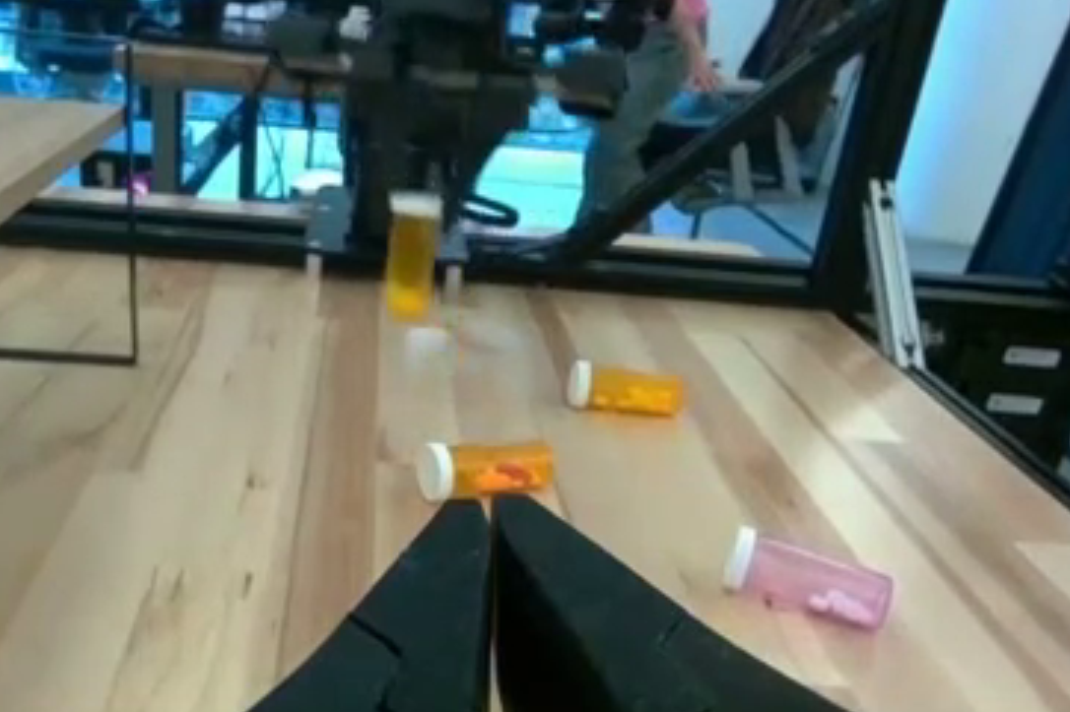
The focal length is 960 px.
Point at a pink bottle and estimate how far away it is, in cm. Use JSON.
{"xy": [796, 580], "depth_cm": 40.1}
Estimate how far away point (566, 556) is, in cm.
8.7
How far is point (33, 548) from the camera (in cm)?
39.6
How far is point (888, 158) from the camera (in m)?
0.73
